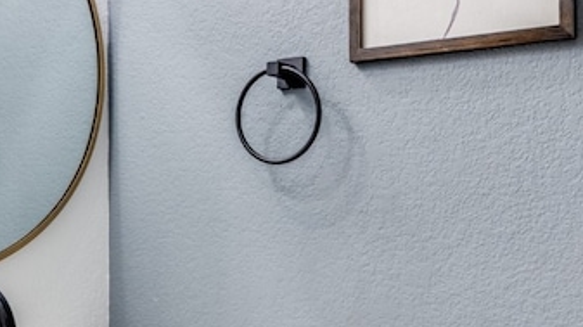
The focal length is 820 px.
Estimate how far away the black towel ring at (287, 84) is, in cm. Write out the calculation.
Opposite edges: (278, 59), (278, 167)
Real size ≈ 16.6 cm
Size in the image = 167 − 59 = 108 px
Distance = focal length × real size / size in the image = 820 × 16.6 / 108 = 126.0 cm
